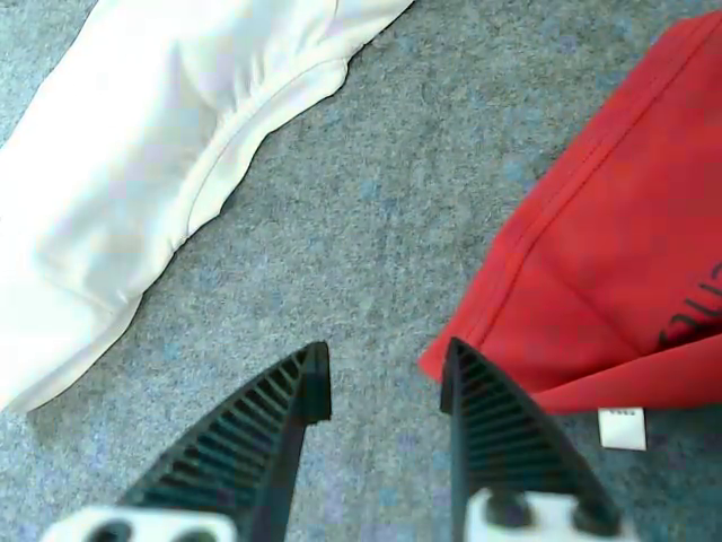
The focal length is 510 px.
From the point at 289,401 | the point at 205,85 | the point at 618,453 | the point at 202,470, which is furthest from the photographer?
the point at 205,85

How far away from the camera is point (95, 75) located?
260 mm

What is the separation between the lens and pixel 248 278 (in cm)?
27.3

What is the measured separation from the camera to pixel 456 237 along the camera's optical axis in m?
0.245

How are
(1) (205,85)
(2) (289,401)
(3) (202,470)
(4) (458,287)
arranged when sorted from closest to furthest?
(3) (202,470), (2) (289,401), (4) (458,287), (1) (205,85)

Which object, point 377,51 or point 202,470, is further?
point 377,51

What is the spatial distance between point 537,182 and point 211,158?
0.173m

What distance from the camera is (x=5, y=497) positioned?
0.930 feet

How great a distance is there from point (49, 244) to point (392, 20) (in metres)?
0.215

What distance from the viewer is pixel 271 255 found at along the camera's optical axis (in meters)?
0.272

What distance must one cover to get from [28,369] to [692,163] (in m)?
0.330

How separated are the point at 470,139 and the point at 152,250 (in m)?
0.180

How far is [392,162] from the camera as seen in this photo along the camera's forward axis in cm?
26.5

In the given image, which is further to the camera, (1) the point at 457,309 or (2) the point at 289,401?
(1) the point at 457,309

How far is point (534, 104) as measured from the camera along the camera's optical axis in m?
0.250

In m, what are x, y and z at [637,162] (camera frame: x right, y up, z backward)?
(0.120, 0.048, -0.221)

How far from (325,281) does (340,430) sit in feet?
0.239

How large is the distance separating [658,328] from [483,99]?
135mm

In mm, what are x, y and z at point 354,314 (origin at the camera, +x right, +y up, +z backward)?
(-2, -21, -250)

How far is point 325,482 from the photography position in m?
0.234

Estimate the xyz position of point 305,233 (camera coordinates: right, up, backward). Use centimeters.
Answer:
(-2.9, 2.1, -27.0)

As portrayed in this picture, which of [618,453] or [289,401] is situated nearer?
[289,401]

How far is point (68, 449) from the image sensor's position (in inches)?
10.99
